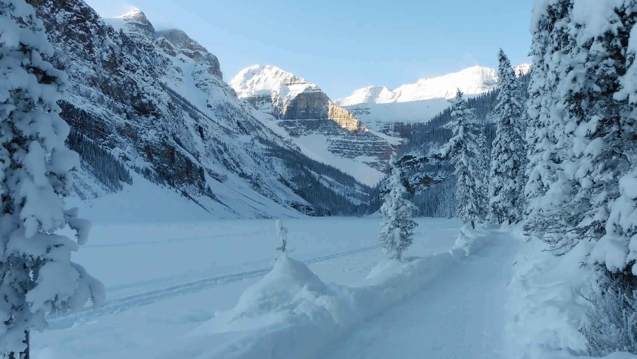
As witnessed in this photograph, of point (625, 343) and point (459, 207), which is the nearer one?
point (625, 343)

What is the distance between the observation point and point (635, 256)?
5.00 metres

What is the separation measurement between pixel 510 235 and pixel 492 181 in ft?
23.0

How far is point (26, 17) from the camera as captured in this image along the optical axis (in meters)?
5.32

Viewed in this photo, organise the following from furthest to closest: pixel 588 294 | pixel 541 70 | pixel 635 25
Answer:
pixel 541 70, pixel 588 294, pixel 635 25

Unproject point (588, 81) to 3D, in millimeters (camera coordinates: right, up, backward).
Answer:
(3927, 1419, -5562)

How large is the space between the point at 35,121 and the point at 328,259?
68.3 feet

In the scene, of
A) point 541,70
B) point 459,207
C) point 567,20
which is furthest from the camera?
point 459,207

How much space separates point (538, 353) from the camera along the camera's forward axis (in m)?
6.14

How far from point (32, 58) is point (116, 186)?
81540 millimetres

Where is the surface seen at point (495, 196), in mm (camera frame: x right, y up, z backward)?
(17342, -1621, -38195)

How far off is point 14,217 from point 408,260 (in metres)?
16.8

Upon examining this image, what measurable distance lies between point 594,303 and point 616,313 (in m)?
0.36

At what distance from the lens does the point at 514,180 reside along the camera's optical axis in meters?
35.3

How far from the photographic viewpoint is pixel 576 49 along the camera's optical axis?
5.62m

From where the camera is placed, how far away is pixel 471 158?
1452 inches

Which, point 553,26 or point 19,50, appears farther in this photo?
point 553,26

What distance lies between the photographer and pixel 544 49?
8.97m

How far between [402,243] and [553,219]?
40.1 feet

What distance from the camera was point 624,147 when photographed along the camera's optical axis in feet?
18.7

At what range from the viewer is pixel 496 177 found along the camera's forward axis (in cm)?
3716

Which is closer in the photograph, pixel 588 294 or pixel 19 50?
pixel 19 50

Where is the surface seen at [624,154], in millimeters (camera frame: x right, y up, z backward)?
(4908, 392, -6140)
